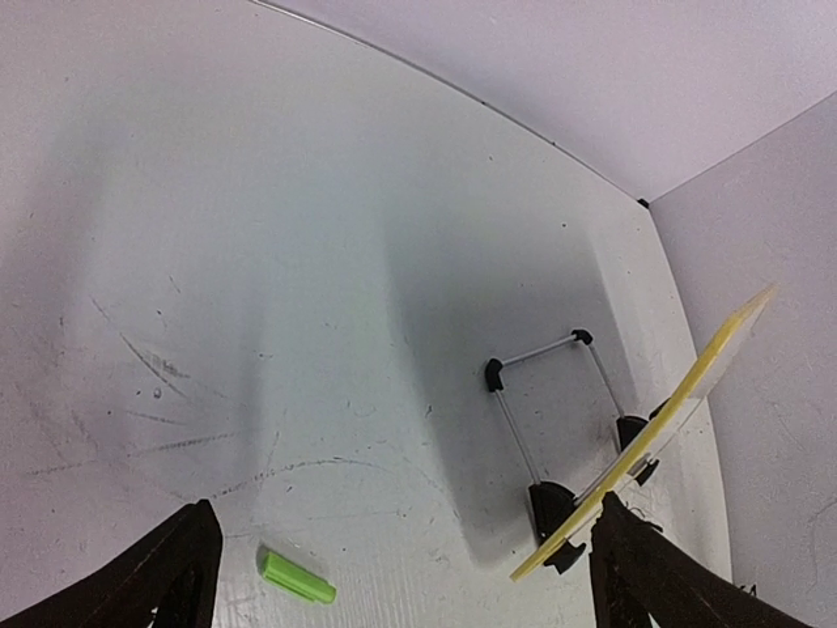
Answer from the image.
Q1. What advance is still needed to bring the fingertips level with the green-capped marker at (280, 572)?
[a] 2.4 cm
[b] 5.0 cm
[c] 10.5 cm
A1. b

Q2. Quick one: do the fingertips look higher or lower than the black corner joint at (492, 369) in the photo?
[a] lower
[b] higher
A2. a

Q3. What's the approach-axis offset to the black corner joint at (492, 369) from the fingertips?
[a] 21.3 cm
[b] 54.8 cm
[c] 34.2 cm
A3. a

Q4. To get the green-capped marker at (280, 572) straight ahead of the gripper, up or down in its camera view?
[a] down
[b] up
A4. a

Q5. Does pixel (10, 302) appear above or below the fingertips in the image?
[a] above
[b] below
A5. a

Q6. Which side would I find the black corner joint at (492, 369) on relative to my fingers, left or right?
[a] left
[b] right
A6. b

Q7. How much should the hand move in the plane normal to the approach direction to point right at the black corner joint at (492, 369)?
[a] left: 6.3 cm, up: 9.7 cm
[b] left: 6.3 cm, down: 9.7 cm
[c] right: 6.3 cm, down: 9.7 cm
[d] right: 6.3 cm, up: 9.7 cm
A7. c

